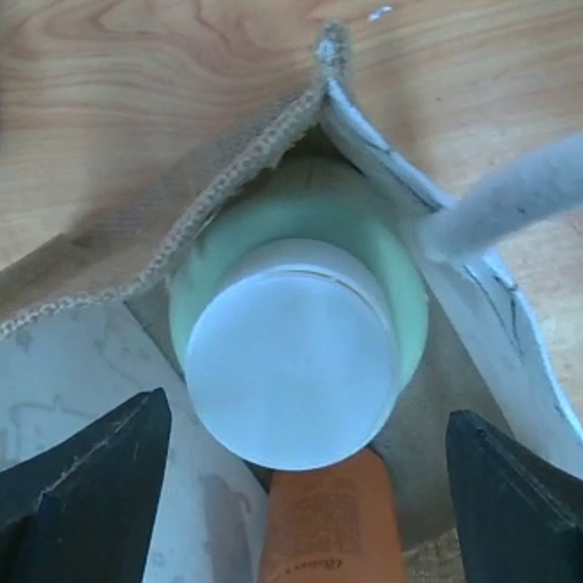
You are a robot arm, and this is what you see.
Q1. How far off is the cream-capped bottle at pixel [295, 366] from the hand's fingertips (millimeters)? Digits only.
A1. 12

